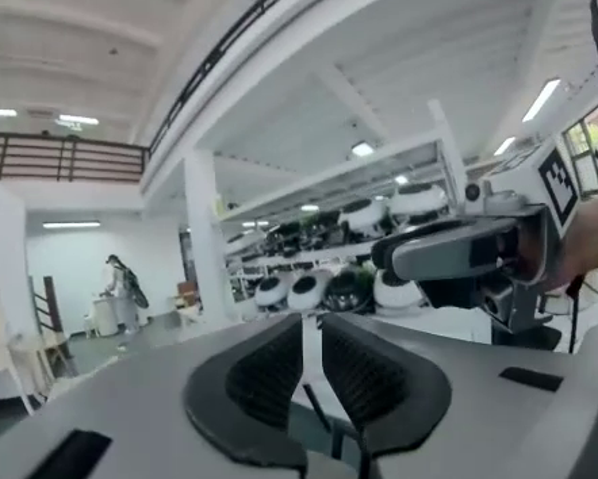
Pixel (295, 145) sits 290 cm from the camera.
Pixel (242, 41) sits 113 cm from the camera.
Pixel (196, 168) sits 196 cm from the camera.
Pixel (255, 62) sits 122 cm from the camera.
